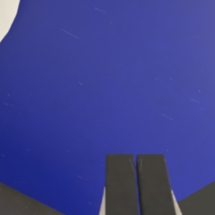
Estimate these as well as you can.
Measured from the camera, the spot at 20,213 is fifty centimetres away.
Measured from the camera, the spot at 68,43 is thirty-five centimetres away.
The spot at 64,109 lies at roughly forty-one centimetres from the camera.
